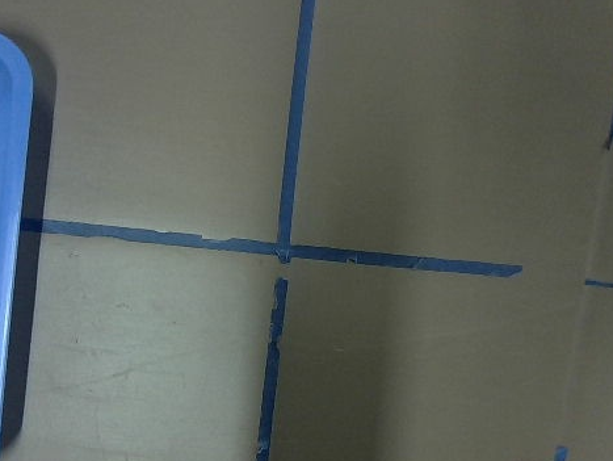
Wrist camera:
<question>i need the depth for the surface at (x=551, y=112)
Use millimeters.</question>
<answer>464 mm</answer>
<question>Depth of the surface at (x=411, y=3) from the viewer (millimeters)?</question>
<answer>442 mm</answer>
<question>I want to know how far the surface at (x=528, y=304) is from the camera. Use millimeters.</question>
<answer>490 mm</answer>
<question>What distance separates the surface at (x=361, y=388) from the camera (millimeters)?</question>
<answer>491 mm</answer>
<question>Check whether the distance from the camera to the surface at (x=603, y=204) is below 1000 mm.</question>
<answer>yes</answer>
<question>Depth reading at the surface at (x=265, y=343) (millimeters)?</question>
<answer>478 mm</answer>
